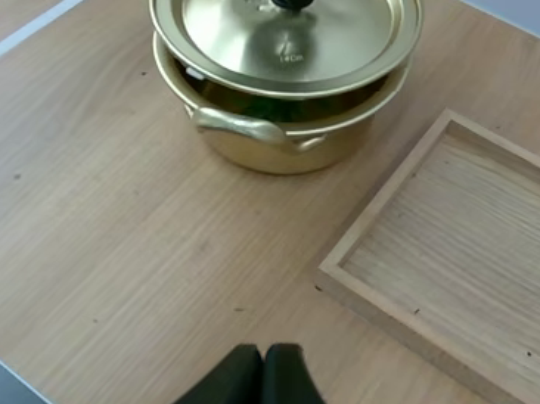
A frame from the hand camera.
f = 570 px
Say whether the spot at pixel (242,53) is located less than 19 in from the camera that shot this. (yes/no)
yes
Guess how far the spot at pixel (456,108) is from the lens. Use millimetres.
433 mm
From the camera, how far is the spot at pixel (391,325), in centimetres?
32.3 cm
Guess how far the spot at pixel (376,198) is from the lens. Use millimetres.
358 mm
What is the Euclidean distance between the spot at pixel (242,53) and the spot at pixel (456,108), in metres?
0.189 m
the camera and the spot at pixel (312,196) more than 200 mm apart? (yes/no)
yes
